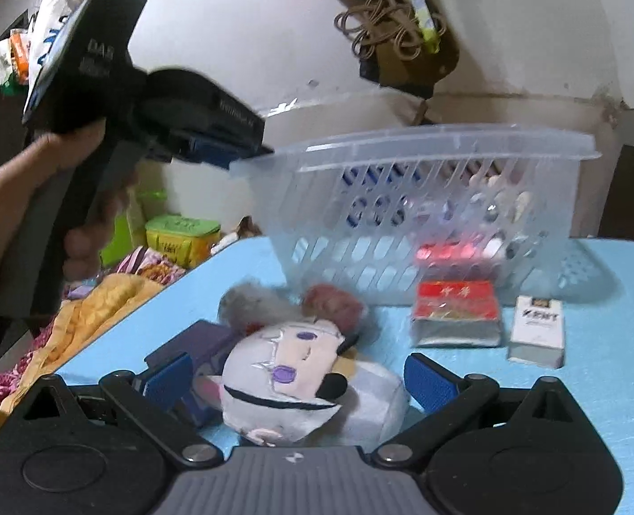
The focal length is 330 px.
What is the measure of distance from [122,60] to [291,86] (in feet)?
3.310

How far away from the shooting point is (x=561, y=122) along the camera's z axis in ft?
2.866

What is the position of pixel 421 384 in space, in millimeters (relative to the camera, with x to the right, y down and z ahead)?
(38, 45, 109)

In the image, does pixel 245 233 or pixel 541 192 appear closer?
pixel 541 192

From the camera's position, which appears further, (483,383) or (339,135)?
(339,135)

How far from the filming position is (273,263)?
15.60 inches

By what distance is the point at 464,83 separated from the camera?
2.985 ft

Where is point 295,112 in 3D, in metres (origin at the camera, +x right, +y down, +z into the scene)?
(-0.068, -0.485, 1.038)

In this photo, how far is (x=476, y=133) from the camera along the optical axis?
17.1cm

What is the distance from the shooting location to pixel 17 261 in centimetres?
10.9

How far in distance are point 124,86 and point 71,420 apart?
0.471 feet

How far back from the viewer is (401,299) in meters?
0.255

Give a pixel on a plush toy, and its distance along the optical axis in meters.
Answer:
(290, 379), 0.125 meters

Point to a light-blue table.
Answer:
(593, 379)

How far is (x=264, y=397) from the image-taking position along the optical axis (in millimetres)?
122

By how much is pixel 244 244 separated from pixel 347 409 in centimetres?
39.6

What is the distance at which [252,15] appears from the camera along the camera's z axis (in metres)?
0.923

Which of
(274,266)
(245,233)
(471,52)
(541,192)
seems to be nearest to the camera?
(541,192)

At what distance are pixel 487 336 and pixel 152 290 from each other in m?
0.935
